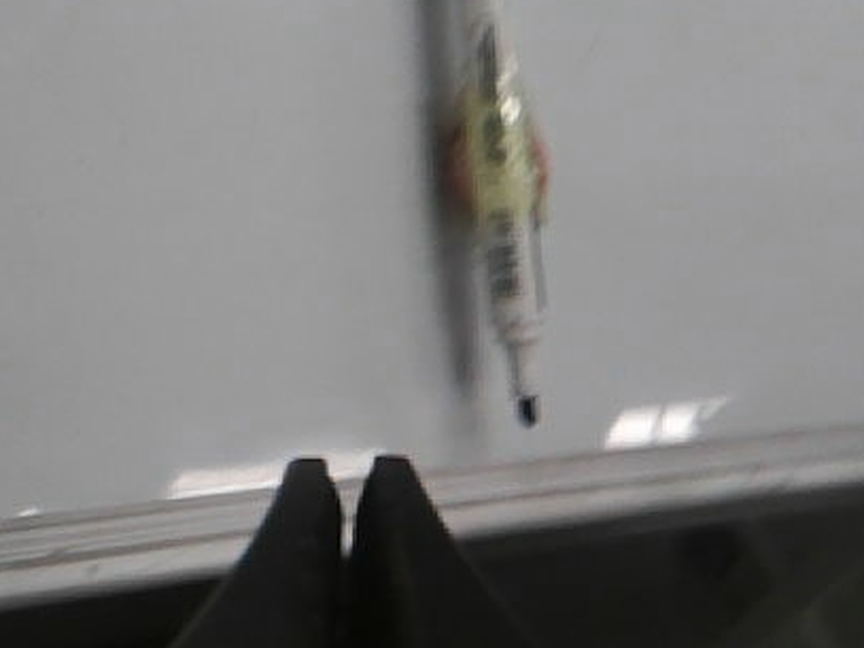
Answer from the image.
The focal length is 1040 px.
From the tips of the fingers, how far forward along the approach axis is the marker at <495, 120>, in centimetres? 17.2
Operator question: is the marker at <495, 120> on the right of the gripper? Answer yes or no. yes
